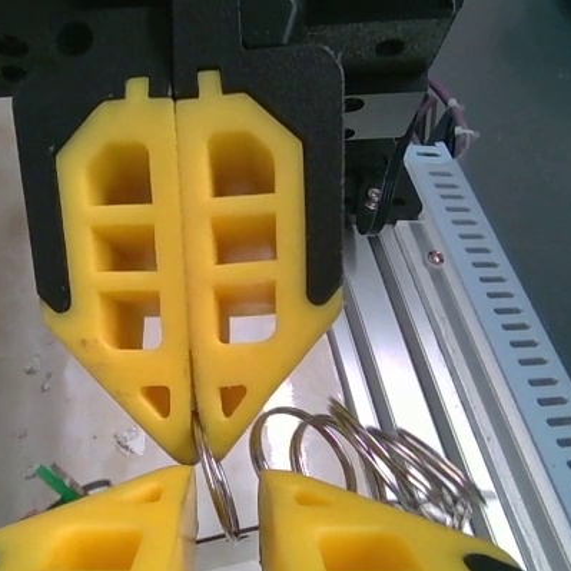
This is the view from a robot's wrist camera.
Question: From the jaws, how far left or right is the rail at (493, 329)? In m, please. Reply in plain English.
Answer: Something like 0.146 metres right.

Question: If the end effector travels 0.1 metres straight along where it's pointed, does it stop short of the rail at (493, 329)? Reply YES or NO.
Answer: YES

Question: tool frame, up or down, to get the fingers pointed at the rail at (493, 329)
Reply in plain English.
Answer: It's down in the gripper's frame.

